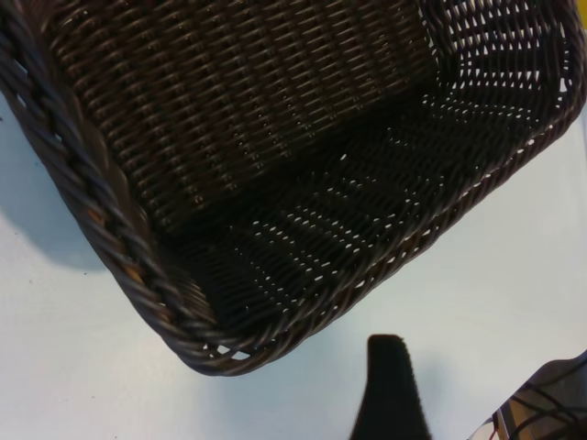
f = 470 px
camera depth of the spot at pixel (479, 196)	26.1 centimeters
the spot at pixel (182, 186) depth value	26.1 centimeters
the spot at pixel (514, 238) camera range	42.6 centimeters
